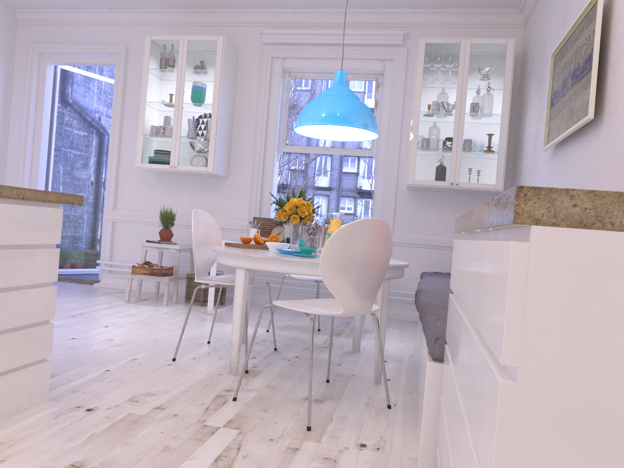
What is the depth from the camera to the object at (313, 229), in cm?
317.2
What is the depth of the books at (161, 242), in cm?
515.1
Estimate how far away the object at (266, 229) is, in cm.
510.5
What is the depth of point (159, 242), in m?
5.146
